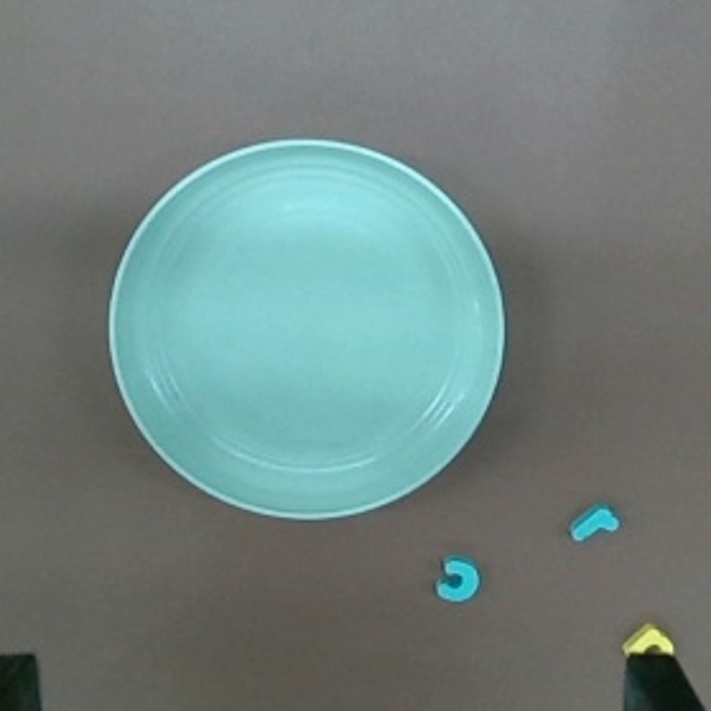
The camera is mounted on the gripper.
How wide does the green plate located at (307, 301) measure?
about 19.7 cm
